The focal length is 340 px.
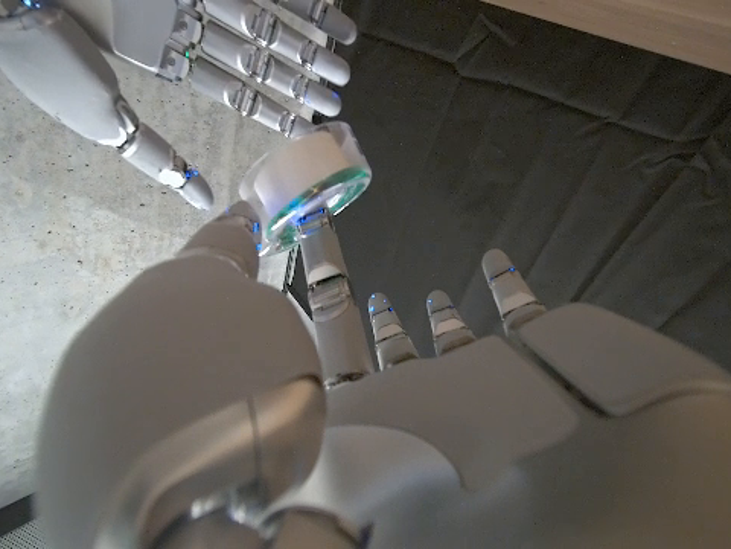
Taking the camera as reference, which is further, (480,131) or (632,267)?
(480,131)

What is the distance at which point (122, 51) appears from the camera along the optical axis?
0.184 meters

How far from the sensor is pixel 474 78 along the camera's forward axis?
655mm

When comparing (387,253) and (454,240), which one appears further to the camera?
(387,253)

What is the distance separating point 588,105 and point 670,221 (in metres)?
0.198

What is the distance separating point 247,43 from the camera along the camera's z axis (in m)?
0.215

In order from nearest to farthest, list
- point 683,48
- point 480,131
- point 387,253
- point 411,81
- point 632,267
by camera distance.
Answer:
point 683,48 → point 632,267 → point 480,131 → point 411,81 → point 387,253

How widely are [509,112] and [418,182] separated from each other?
0.710 ft

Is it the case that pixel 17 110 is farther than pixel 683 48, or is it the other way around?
pixel 17 110

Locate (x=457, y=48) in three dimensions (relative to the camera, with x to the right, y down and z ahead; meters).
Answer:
(0.176, -0.399, 0.668)

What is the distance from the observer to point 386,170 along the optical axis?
82.5 cm

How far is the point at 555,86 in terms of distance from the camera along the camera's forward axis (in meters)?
0.569

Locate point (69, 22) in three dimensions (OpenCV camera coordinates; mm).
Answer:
(-141, -110, 159)

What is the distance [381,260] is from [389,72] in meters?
0.397

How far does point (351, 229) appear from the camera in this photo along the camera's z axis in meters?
0.935

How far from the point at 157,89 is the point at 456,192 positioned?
0.656 metres

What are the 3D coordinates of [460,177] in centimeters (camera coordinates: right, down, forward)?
(19.2, -17.9, 69.6)

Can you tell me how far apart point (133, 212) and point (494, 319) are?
0.852 meters

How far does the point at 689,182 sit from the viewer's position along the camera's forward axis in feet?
1.556

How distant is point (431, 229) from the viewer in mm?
757

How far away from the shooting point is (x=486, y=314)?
27.24 inches

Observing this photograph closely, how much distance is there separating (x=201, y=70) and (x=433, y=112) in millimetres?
594

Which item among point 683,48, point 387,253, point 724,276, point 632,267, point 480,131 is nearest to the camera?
point 683,48
